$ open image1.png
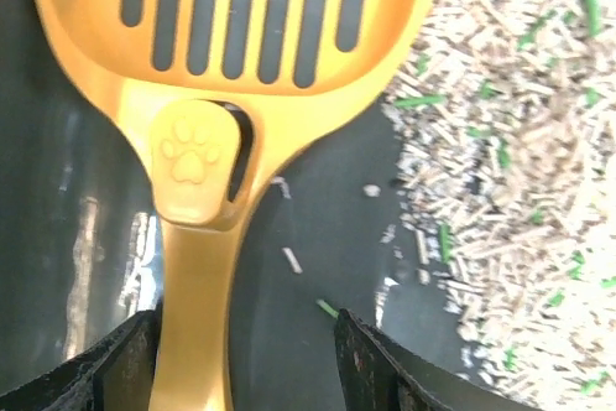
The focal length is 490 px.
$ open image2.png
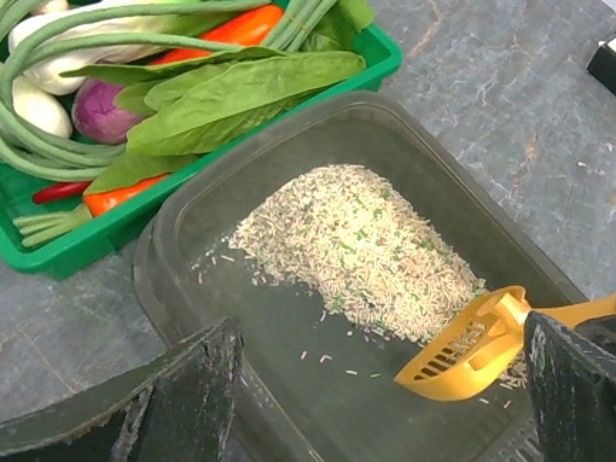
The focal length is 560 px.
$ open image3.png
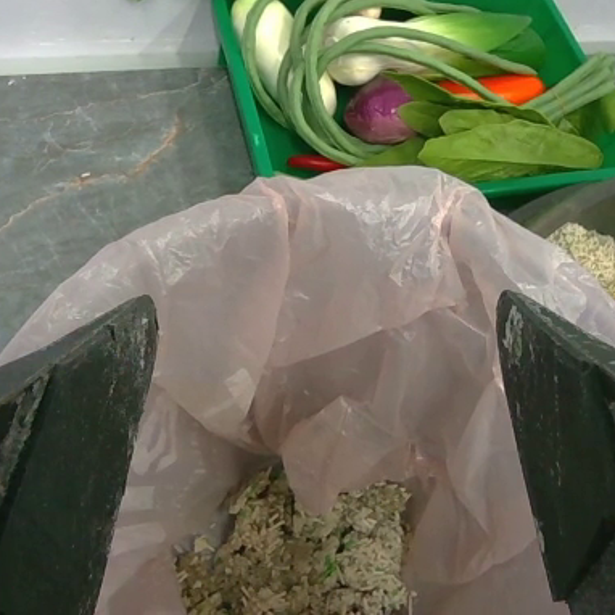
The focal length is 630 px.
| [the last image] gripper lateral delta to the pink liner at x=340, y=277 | 5 mm right. |
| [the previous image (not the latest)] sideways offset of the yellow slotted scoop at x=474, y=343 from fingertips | 58 mm right. |
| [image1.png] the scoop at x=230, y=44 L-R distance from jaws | 3 mm left. |
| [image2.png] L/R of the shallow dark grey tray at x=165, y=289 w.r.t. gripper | Left. |
